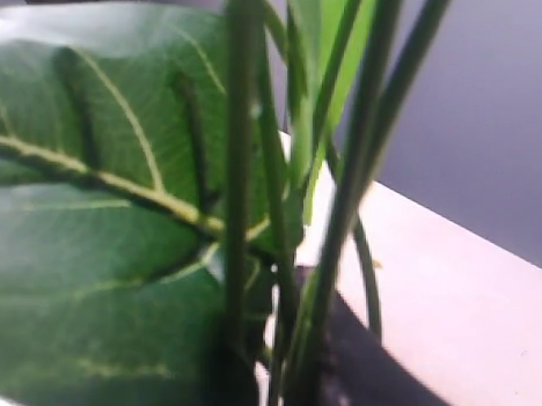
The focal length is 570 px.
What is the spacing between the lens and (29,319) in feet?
0.230

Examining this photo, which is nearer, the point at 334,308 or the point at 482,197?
the point at 334,308

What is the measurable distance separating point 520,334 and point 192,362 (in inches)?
17.56

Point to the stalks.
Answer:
(335,249)

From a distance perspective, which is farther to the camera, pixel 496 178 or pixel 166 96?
pixel 496 178

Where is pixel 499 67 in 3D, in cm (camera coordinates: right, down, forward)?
(30.0, -17.8, 74.1)

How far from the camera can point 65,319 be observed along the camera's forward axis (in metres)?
0.071

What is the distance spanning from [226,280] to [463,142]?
0.790 meters

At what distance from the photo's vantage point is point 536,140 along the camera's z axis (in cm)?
73.1

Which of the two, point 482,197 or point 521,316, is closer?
point 521,316

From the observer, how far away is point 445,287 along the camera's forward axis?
1.675 ft

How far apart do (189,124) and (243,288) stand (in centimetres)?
2.8

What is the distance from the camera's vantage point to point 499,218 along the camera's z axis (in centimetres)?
80.9

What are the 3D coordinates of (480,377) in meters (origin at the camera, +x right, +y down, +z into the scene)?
(0.148, 0.123, 0.421)

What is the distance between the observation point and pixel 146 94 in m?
0.083

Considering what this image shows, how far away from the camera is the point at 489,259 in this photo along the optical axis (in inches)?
21.95

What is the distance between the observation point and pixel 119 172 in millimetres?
82

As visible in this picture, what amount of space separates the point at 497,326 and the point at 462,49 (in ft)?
1.455
